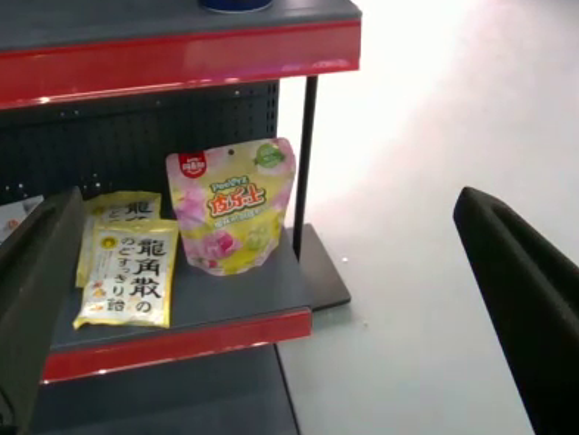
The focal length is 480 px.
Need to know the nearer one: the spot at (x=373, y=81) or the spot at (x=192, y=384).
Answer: spot at (x=192, y=384)
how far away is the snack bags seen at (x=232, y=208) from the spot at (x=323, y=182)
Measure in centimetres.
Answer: 112
